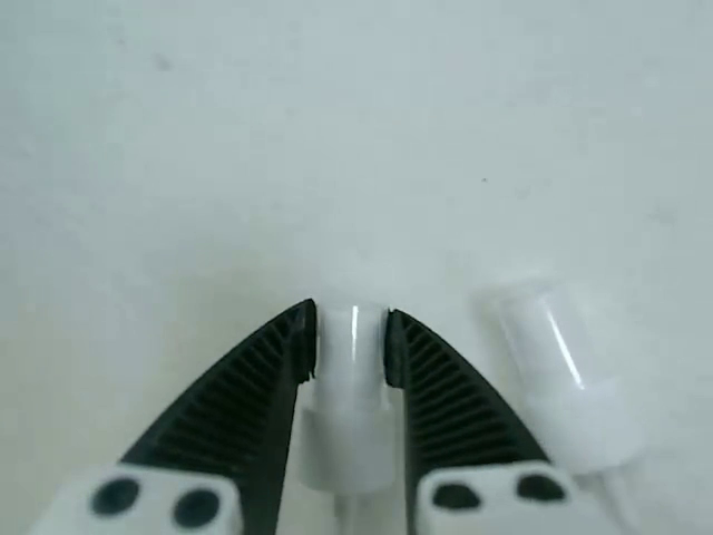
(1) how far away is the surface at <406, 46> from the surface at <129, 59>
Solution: 10.6 centimeters
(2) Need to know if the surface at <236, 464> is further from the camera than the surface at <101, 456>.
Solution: No
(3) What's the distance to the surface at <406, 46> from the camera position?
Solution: 15.1 centimeters
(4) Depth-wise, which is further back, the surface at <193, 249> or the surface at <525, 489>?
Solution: The surface at <193, 249>
